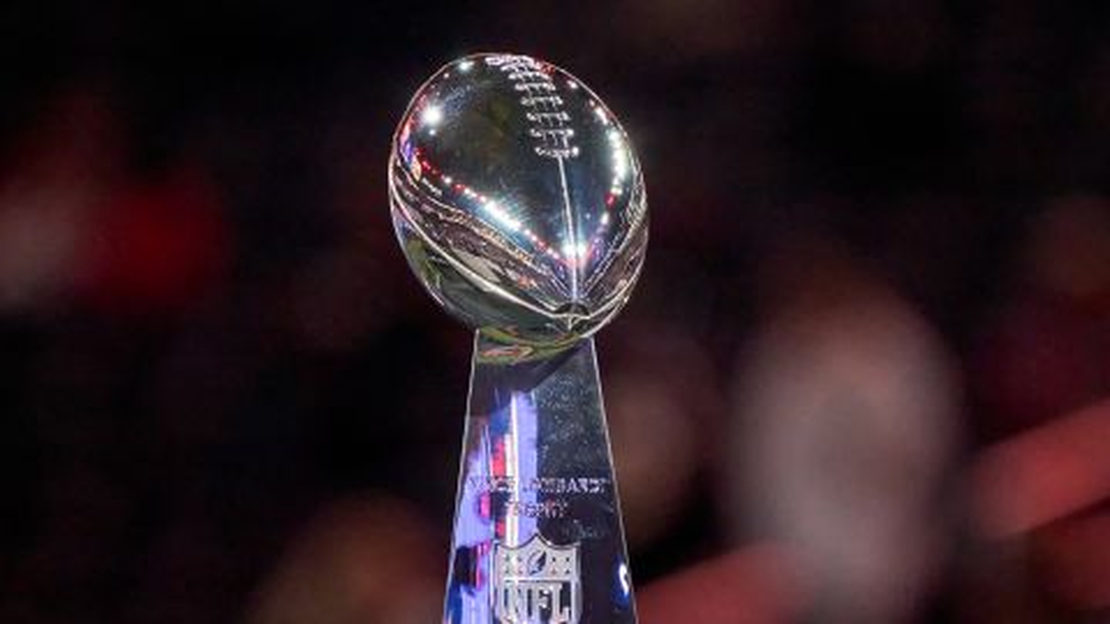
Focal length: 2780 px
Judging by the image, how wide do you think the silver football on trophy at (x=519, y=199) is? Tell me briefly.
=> The silver football on trophy at (x=519, y=199) is approximately 0.16m in width.
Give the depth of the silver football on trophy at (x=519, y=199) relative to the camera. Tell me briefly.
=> The estimated depth of the silver football on trophy at (x=519, y=199) from the camera is 1.82m.
